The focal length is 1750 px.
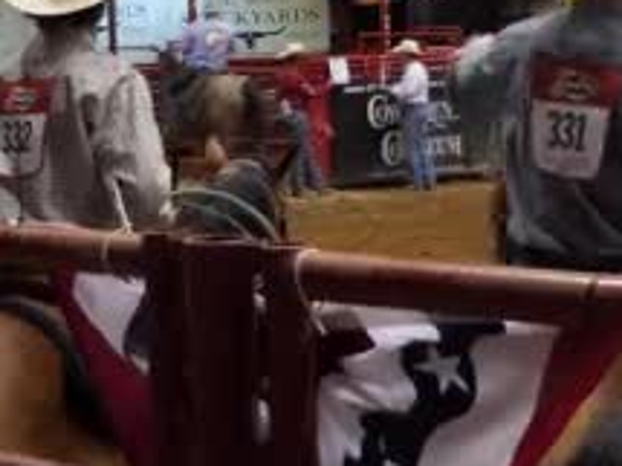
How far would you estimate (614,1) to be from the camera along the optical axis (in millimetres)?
3543

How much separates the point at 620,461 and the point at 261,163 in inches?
80.7

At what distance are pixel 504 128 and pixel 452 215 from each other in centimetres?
1166

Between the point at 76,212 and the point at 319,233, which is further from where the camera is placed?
the point at 319,233

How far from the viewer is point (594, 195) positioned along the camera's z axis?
11.6ft

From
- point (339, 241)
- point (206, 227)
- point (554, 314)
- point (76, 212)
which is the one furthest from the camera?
point (339, 241)

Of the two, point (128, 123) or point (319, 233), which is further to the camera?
point (319, 233)

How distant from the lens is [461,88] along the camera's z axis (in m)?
3.82

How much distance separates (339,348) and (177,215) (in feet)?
6.24

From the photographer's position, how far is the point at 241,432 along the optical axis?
198 cm

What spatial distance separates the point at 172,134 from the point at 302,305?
3.19 meters

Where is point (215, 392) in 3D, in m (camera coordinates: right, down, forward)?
(-0.11, 0.18, 1.98)

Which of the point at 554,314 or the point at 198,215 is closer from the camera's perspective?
the point at 554,314

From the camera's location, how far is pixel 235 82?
493 centimetres

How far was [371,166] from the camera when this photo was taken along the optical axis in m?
19.1

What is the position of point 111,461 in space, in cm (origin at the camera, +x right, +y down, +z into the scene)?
(-37, 43, 328)

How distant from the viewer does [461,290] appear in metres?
1.82

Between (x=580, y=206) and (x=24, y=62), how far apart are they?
1.67m

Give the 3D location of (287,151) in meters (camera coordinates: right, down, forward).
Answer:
(-0.06, -0.22, 4.78)

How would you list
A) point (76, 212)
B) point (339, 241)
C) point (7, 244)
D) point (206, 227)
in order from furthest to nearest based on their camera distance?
point (339, 241) > point (76, 212) > point (206, 227) > point (7, 244)

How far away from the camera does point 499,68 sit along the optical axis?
378 centimetres

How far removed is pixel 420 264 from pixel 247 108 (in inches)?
119

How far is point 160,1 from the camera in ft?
80.9
